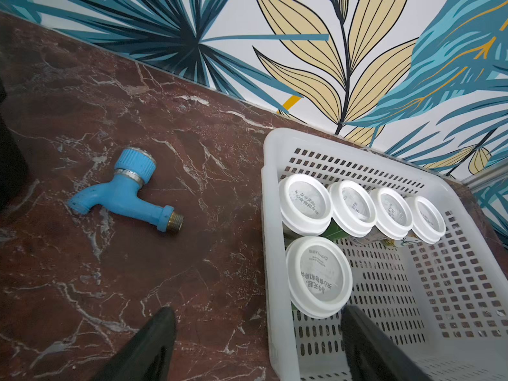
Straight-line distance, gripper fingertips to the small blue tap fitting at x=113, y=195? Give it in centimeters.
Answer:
20.4
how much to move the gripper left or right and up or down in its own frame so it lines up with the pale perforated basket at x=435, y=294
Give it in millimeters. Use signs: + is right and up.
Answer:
(+278, -198)
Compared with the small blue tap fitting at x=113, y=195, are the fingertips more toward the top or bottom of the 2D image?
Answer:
bottom
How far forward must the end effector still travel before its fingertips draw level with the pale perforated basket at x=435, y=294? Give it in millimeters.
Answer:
171
